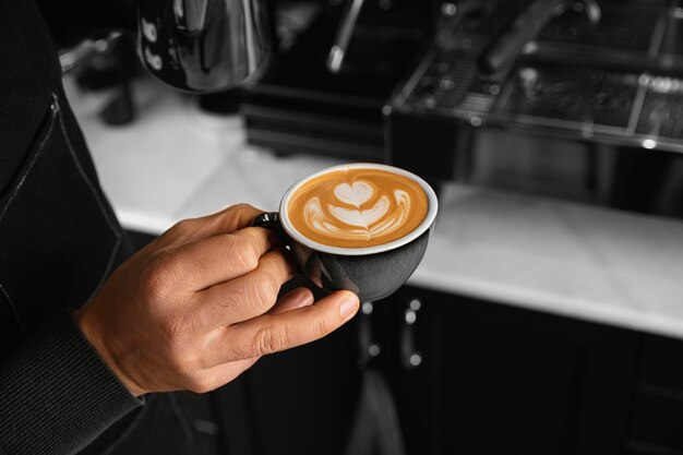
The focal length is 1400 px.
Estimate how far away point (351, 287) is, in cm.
83.1
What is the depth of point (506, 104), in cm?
125.7
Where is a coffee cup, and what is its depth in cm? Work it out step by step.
Location: (357, 226)
Endpoints: (252, 224), (431, 226)
Size in pixels = sqrt((431 - 252)^2 + (226 - 224)^2) = 179 px
Real size: about 10.8 cm
Depth = focal length * real size / size in pixels = 1400 * 10.8 / 179 = 84.5 cm
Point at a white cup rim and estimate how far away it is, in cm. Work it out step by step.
Location: (362, 249)
Endpoints: (279, 218), (438, 206)
Size in pixels = sqrt((438 - 279)^2 + (218 - 206)^2) = 159 px
Real size: about 9.4 cm
Depth = focal length * real size / size in pixels = 1400 * 9.4 / 159 = 82.8 cm
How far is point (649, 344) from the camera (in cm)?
125.7
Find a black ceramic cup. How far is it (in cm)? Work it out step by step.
Location: (357, 261)
Endpoints: (252, 224), (422, 252)
Size in pixels = sqrt((422 - 252)^2 + (252 - 224)^2) = 172 px
Real size: about 10.1 cm
Depth = focal length * real size / size in pixels = 1400 * 10.1 / 172 = 82.2 cm
